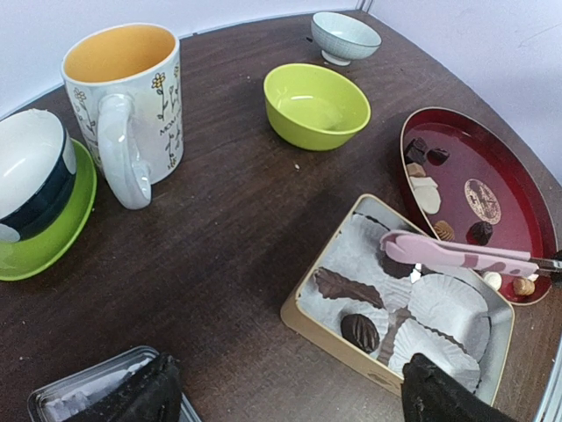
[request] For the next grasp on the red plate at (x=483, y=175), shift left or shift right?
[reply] right
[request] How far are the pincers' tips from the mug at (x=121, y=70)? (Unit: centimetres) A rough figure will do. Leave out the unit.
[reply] 24
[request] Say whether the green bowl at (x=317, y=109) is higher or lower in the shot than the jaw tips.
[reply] higher
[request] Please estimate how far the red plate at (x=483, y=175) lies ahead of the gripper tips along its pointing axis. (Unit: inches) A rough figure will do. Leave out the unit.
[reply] 12
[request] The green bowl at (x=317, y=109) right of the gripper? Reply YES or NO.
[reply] YES
